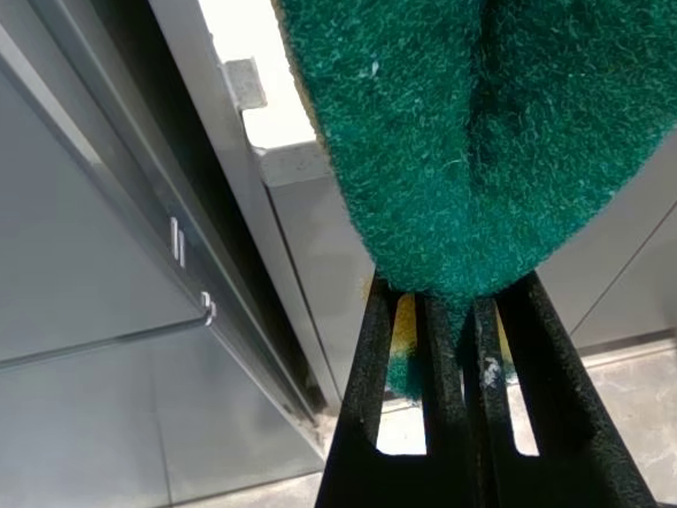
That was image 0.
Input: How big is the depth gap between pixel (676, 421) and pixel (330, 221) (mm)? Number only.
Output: 514
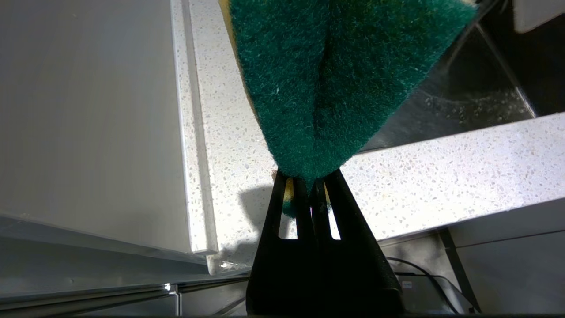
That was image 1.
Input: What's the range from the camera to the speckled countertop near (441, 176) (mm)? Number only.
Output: 335
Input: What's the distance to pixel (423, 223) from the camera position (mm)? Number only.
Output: 313
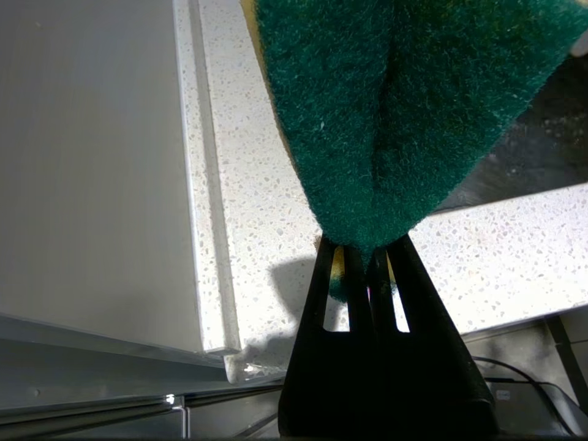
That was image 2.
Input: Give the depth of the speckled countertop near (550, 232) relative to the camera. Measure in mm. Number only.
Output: 320
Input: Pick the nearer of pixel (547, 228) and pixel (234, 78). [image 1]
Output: pixel (234, 78)
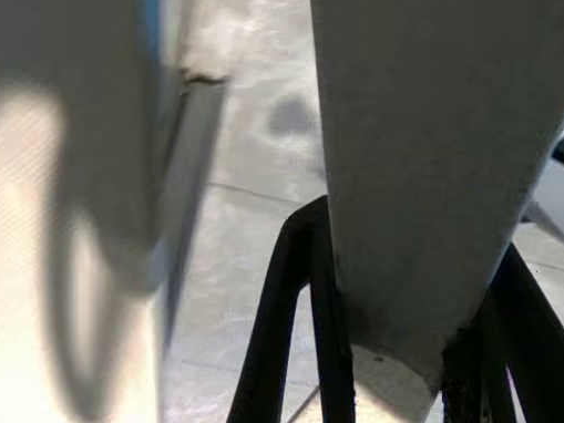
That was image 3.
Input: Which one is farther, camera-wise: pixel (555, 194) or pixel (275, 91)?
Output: pixel (275, 91)
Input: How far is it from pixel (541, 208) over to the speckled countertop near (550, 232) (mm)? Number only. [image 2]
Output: 24
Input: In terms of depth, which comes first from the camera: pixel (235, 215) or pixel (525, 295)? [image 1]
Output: pixel (235, 215)
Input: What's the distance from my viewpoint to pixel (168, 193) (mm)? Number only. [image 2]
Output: 265
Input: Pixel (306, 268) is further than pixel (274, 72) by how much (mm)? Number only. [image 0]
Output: 161
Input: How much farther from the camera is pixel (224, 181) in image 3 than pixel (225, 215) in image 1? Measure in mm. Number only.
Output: 863
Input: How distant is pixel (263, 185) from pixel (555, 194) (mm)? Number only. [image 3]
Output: 475
